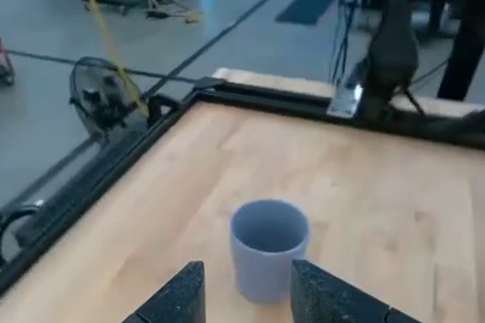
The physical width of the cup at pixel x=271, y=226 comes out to 0.077 m.
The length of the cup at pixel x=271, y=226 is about 0.120 m.
